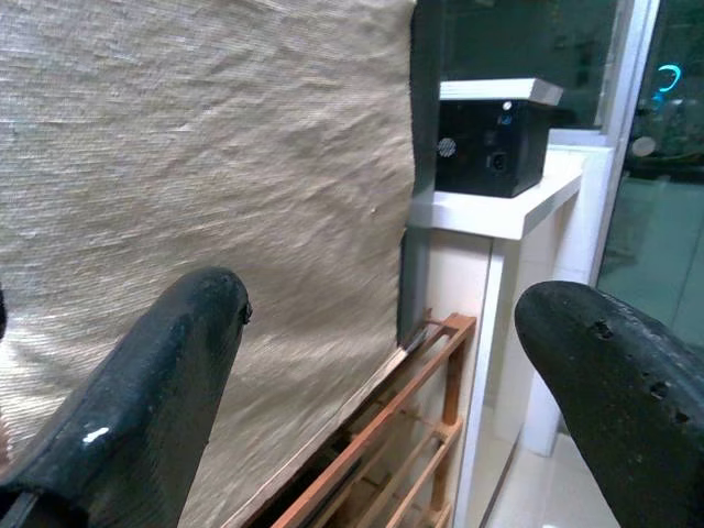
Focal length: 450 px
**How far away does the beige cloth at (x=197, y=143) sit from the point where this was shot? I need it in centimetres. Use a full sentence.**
The beige cloth at (x=197, y=143) has a depth from the camera of 21.1 centimetres.

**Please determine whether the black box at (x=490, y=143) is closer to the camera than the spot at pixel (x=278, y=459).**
No

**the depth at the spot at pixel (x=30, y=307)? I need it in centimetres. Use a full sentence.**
Measured from the camera, the spot at pixel (x=30, y=307) is 18.1 centimetres away.

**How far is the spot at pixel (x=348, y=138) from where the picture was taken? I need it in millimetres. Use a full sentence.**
The spot at pixel (x=348, y=138) appears at a camera distance of 307 millimetres.

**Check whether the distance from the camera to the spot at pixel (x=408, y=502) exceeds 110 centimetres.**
No

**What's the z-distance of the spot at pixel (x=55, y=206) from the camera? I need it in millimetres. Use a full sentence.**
The distance between the lens and the spot at pixel (x=55, y=206) is 176 millimetres.

